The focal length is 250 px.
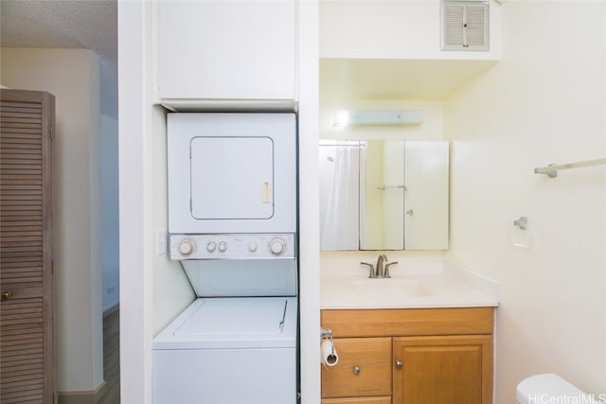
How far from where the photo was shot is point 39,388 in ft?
5.89

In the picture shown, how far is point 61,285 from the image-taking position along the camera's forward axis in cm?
215

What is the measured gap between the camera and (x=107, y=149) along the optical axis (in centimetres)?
384

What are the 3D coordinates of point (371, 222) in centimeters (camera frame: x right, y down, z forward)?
(59, 18, 217)

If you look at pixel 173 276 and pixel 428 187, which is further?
pixel 428 187

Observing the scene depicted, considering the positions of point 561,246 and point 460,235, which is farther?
point 460,235

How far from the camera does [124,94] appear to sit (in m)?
1.17

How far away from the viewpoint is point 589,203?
3.61 feet

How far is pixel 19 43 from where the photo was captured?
2.08 m

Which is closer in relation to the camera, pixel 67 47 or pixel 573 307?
pixel 573 307

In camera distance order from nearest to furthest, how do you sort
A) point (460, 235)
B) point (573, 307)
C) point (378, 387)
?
1. point (573, 307)
2. point (378, 387)
3. point (460, 235)

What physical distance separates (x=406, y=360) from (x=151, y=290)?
1.54m

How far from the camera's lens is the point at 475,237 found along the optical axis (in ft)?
6.06

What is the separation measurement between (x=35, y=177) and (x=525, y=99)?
3192 millimetres

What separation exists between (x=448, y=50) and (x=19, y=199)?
3.06 m

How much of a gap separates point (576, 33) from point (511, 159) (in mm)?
628

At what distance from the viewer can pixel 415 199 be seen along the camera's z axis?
217 centimetres

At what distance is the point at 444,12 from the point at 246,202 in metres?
1.72

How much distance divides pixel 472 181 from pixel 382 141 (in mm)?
749

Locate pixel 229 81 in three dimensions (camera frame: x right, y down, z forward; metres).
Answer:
(-0.37, -0.60, 1.25)

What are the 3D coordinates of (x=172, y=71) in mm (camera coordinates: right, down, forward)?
(-644, -646, 1239)

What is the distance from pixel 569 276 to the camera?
119 centimetres

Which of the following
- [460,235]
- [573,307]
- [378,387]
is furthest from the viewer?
[460,235]
